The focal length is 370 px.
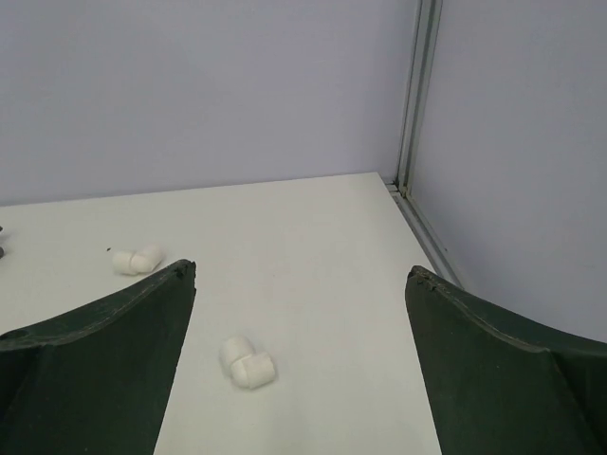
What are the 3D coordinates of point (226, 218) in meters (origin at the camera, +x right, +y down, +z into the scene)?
(-0.143, -0.015, 0.676)

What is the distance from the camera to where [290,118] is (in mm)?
710

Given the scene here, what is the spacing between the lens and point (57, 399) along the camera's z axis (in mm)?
68

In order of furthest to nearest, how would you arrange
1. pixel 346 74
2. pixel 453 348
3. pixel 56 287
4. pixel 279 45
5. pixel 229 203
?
pixel 229 203 > pixel 346 74 > pixel 279 45 > pixel 56 287 > pixel 453 348

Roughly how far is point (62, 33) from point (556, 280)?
0.766 meters

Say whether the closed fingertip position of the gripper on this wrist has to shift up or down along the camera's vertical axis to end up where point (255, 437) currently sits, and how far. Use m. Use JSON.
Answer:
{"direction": "down", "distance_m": 0.194}

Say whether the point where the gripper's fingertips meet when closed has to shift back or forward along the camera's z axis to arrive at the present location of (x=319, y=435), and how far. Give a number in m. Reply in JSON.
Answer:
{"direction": "forward", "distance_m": 0.222}

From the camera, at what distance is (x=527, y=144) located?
16.27 inches

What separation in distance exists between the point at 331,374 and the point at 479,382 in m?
0.365

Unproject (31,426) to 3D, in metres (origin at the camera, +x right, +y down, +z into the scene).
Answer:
(-0.048, 0.035, 0.064)

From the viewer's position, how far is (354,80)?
679mm

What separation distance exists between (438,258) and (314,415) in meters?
0.322

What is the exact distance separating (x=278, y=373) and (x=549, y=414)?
39.6cm

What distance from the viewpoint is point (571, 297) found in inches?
14.51

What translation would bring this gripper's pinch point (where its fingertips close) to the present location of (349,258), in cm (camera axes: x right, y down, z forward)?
(7.2, 3.1, 43.2)

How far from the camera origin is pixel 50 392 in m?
0.066

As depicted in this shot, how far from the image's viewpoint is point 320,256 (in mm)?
588

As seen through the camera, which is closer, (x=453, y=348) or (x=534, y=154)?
(x=453, y=348)

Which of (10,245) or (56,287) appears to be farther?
(10,245)

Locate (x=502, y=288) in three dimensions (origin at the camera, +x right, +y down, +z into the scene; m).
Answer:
(0.258, 0.081, 0.483)

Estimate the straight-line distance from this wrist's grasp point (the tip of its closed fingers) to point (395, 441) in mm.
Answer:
306

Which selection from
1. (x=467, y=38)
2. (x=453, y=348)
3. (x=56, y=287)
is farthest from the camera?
(x=56, y=287)

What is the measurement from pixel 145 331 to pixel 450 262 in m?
0.547

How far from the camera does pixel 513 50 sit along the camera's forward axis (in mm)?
423

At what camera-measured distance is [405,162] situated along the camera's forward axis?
768 mm

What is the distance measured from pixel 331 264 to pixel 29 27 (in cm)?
59.3
